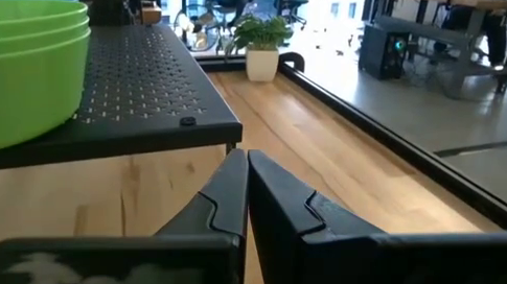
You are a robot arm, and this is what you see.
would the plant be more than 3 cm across yes
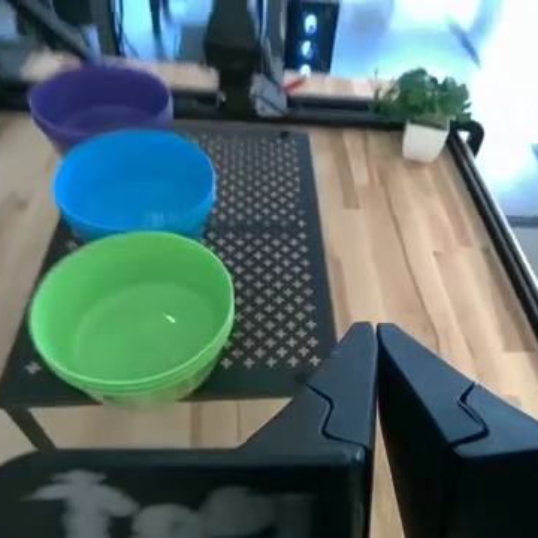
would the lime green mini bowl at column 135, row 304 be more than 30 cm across no
